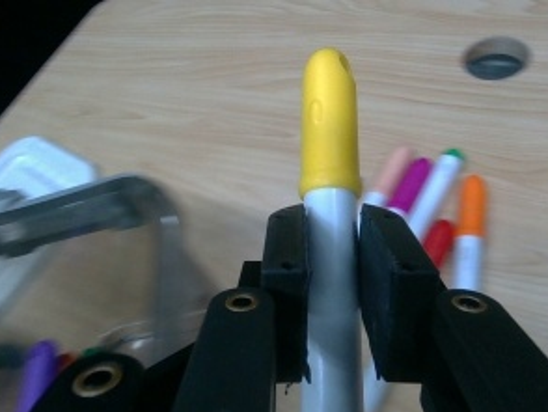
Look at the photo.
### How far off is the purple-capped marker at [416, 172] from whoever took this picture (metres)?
~0.275 m

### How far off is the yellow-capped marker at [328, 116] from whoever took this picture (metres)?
~0.116 m

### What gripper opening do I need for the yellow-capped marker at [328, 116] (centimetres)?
~1.6 cm

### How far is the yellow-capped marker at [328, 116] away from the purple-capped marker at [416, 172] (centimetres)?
~17.6 cm

